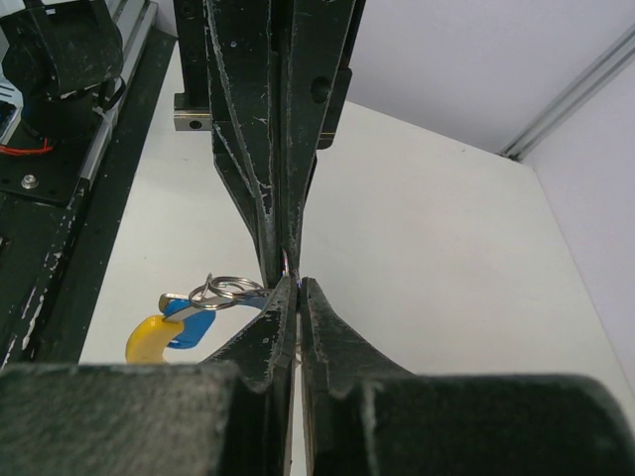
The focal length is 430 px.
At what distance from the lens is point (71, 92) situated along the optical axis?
39.0 centimetres

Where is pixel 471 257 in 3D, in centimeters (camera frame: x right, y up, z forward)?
(22.4, -2.8, 62.9)

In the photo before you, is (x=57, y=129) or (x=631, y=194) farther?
(x=631, y=194)

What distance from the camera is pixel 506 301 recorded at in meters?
0.607

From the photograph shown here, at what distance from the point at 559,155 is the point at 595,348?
36.9 centimetres

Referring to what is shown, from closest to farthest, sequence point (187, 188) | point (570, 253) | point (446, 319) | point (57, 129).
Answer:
point (57, 129)
point (187, 188)
point (446, 319)
point (570, 253)

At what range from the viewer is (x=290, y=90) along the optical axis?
0.500 feet

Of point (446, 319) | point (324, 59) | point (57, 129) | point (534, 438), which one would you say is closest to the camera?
point (534, 438)

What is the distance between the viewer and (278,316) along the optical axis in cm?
10.4

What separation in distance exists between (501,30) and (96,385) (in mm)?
822

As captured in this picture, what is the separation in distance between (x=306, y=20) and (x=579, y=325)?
673mm

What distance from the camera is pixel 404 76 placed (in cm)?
76.9

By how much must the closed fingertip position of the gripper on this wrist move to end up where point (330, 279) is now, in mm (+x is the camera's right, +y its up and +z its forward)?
(22, -31, 348)

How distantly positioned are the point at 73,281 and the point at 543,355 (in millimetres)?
572

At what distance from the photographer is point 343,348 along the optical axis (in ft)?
0.282

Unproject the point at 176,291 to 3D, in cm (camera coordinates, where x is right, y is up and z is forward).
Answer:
(-13.8, -5.1, 40.9)

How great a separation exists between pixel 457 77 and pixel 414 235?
1.157 feet

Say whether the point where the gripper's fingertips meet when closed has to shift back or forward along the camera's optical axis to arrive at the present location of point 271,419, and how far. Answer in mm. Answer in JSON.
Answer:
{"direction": "back", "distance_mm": 103}

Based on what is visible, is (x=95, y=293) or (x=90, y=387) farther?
(x=95, y=293)

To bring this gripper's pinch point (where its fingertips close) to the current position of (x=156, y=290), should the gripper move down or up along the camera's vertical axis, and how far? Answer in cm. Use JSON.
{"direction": "down", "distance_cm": 3.3}

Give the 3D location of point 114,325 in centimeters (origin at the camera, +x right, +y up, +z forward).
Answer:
(-17.9, -7.7, 36.8)

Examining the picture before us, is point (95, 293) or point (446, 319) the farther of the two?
point (446, 319)

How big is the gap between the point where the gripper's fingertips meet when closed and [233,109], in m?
0.067

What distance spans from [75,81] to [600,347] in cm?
74.6

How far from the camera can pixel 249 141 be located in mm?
155

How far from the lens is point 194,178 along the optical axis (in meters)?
0.494

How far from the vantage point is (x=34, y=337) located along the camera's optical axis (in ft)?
1.111
